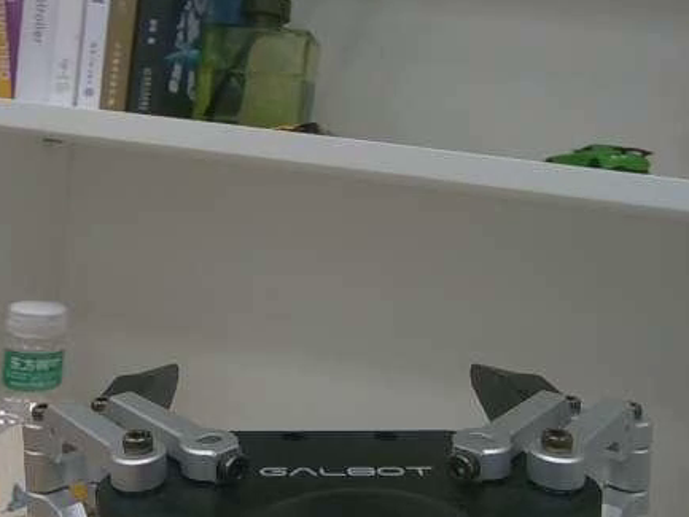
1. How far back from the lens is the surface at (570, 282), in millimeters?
roughly 612 mm
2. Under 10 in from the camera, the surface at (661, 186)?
nope
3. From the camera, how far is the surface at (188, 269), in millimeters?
roughly 632 mm
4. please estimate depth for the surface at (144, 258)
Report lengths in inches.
roughly 25 in
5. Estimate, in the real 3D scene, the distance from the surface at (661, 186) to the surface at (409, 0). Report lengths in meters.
roughly 0.33 m
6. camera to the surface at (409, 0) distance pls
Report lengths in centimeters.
roughly 60 cm
